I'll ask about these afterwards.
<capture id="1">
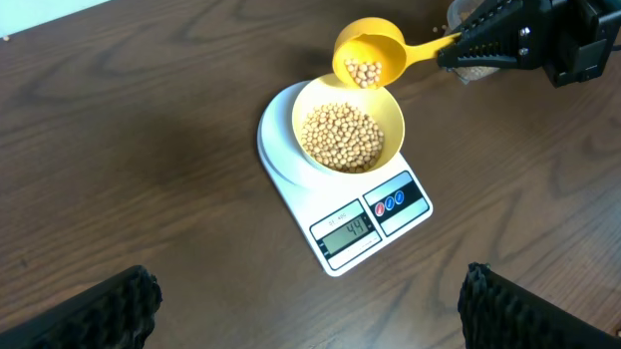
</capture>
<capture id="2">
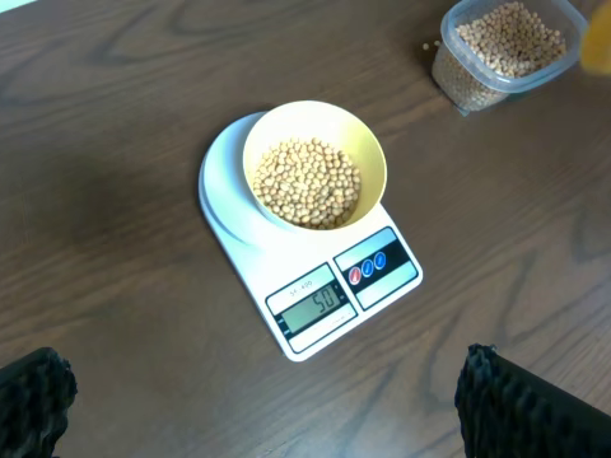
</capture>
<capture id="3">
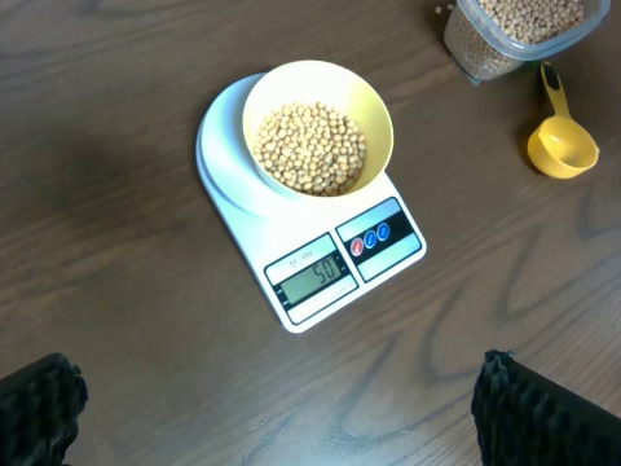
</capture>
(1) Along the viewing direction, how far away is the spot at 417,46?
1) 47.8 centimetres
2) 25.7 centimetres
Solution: 1) 47.8 centimetres
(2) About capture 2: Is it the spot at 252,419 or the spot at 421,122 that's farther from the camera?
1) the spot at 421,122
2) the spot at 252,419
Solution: 1) the spot at 421,122
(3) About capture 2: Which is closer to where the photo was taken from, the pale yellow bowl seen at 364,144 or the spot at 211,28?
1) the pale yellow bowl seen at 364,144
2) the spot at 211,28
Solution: 1) the pale yellow bowl seen at 364,144
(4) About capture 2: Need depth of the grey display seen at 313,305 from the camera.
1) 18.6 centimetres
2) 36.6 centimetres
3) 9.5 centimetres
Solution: 2) 36.6 centimetres
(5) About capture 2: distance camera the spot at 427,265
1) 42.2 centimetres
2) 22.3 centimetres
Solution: 1) 42.2 centimetres
